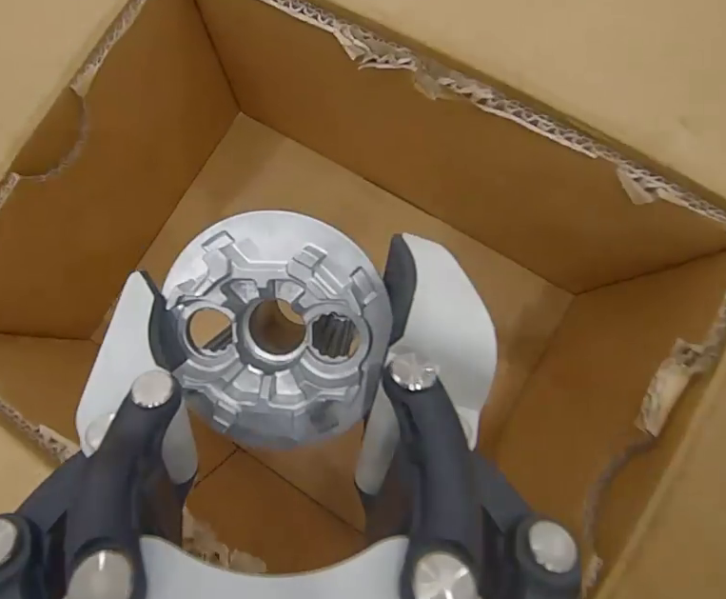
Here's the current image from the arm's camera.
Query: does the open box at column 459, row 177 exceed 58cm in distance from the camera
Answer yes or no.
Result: no
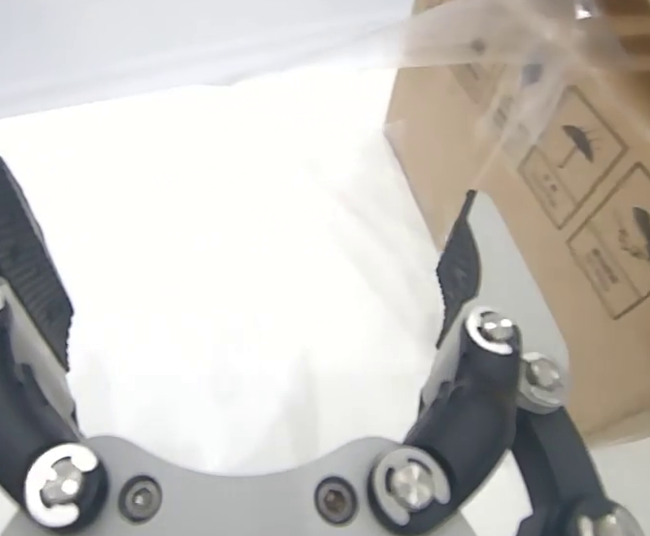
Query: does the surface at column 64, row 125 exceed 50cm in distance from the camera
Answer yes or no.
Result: no
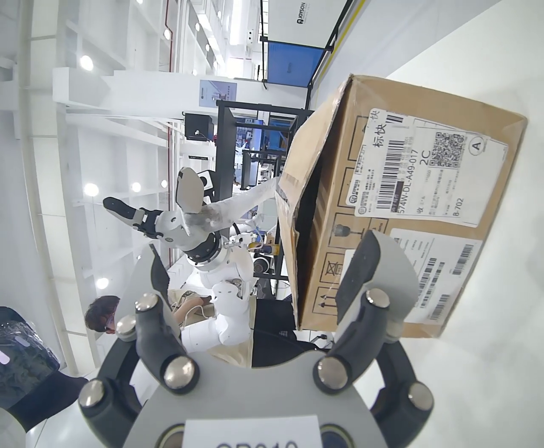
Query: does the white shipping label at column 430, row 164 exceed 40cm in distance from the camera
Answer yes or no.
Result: no
